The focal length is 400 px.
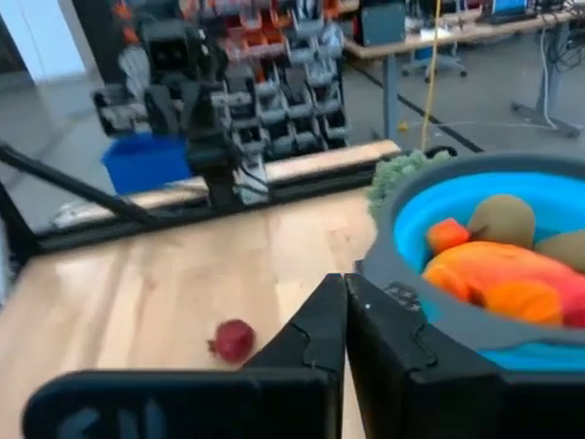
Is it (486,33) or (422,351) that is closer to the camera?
(422,351)

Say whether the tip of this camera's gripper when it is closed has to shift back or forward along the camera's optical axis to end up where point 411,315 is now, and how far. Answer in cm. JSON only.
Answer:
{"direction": "back", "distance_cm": 3.2}

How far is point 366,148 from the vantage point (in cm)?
88.4

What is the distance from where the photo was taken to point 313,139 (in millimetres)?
2394

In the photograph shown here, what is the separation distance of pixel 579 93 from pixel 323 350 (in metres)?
3.935

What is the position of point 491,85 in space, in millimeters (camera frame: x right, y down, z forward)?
(1819, -1218, 3536)

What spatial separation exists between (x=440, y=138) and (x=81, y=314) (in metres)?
2.691

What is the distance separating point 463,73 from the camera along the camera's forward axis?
154.53 inches

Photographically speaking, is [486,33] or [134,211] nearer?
[134,211]

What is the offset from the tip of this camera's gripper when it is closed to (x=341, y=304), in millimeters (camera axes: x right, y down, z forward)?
(-3, -1, -26)

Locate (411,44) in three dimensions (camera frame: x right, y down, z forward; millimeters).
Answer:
(636, -936, 2089)

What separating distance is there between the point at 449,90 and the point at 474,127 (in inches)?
34.87

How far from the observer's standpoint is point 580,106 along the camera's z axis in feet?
9.410

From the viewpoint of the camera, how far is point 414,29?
88.71 inches

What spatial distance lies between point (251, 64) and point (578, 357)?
2.256 metres

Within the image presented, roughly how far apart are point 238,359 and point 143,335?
0.488ft

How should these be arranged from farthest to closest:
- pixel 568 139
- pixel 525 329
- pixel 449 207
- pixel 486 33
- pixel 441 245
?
pixel 568 139
pixel 486 33
pixel 449 207
pixel 441 245
pixel 525 329

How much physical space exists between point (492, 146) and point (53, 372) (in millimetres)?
2714

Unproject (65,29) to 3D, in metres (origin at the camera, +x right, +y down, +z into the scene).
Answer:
(-2.430, -2.027, 4.247)

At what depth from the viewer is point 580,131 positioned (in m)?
2.550

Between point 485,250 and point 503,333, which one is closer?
point 503,333

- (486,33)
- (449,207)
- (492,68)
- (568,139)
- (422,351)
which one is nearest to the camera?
(422,351)

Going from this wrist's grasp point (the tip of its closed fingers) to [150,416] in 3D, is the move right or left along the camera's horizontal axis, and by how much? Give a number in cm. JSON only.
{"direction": "left", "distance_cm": 2.6}

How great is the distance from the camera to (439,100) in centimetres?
341.0

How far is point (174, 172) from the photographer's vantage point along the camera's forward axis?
2.281 meters

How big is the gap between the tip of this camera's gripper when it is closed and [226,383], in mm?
77

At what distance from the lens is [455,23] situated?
2.356 m
